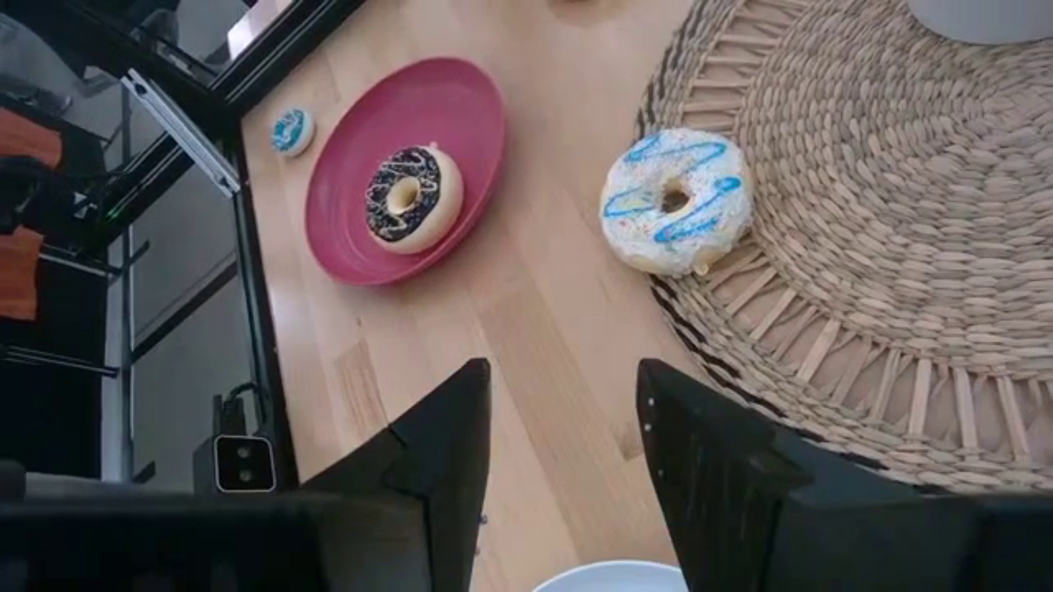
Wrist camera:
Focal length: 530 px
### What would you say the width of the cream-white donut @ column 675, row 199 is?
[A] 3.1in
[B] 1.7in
[A]

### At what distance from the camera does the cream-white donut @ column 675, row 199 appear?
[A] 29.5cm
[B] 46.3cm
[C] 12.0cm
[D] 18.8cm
[A]

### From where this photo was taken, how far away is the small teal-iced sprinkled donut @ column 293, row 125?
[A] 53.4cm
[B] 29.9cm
[A]

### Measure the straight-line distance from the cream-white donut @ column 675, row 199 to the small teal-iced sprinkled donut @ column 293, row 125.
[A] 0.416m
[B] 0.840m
[A]

